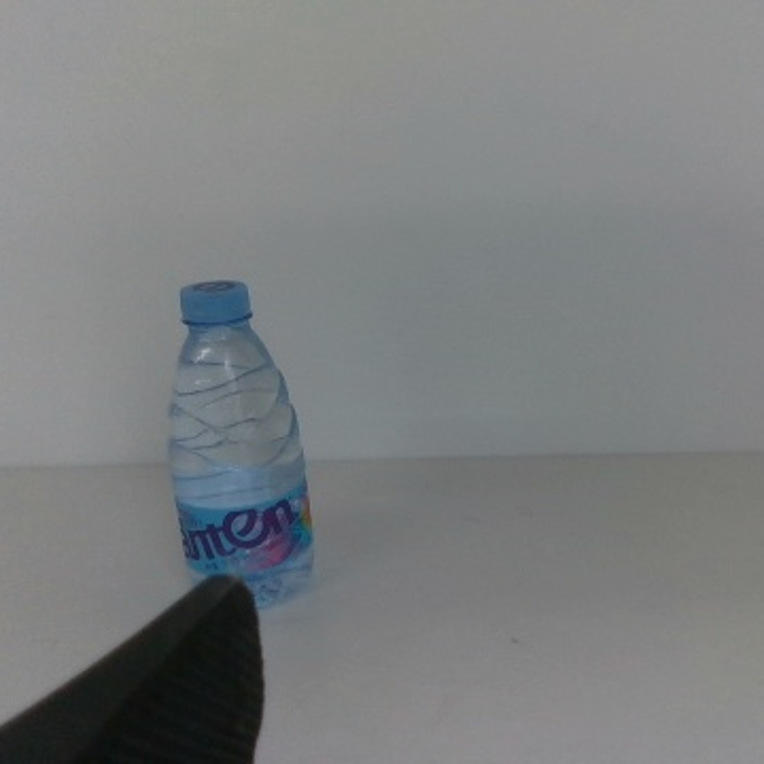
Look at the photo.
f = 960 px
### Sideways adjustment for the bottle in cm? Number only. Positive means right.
-13.5

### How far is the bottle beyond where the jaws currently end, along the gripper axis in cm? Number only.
32.3

